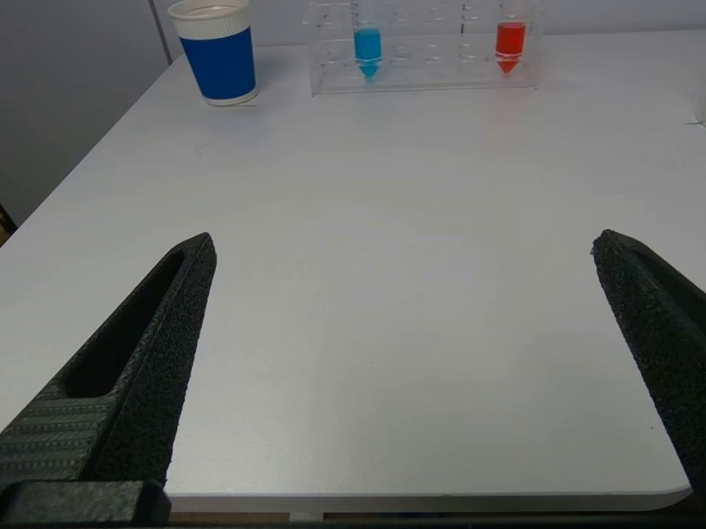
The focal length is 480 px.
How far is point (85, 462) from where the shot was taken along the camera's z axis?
0.065m

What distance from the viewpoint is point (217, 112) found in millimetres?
504

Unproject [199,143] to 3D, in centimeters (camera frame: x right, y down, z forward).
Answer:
(-14.2, -11.3, 45.4)

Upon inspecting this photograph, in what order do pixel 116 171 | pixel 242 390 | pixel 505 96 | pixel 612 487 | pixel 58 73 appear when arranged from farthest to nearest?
1. pixel 58 73
2. pixel 505 96
3. pixel 116 171
4. pixel 242 390
5. pixel 612 487

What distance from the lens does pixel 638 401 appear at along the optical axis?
0.226 meters

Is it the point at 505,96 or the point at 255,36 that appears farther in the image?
the point at 255,36

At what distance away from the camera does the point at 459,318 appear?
0.898ft

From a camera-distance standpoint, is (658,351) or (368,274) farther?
(368,274)

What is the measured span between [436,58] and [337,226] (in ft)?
0.955

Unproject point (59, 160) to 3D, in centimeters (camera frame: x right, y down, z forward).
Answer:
(-52.0, -18.6, 87.0)

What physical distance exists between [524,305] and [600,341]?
0.146 ft

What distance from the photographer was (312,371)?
25.5 cm

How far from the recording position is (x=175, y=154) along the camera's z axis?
442 mm

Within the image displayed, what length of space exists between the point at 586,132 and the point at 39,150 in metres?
0.878

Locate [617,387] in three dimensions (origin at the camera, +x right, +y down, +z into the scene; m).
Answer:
(0.131, 0.061, 0.232)

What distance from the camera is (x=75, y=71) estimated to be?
2.436 ft

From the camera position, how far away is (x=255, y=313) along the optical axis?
29.0cm

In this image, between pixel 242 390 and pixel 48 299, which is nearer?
pixel 242 390

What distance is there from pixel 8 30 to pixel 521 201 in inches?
30.51

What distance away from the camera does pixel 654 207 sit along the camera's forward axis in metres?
0.333

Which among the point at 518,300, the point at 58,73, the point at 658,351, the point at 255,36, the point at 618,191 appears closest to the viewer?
the point at 658,351

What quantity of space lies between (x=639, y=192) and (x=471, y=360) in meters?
0.207

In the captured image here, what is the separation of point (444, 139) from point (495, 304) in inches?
7.84
